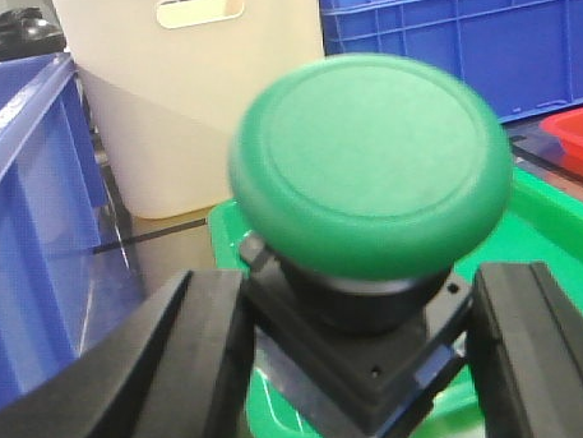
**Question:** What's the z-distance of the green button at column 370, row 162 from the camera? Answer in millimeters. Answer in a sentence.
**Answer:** Relative to the camera, the green button at column 370, row 162 sits at a depth of 87 millimeters.

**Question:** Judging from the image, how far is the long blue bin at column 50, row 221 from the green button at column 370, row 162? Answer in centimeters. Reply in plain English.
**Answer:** Straight-line distance, the long blue bin at column 50, row 221 to the green button at column 370, row 162: 39.7 centimeters.

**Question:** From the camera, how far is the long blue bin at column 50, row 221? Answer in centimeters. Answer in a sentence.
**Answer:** Measured from the camera, the long blue bin at column 50, row 221 is 42.3 centimeters away.

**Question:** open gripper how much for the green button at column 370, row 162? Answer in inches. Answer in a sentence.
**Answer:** The true width of the green button at column 370, row 162 is 1.6 inches.

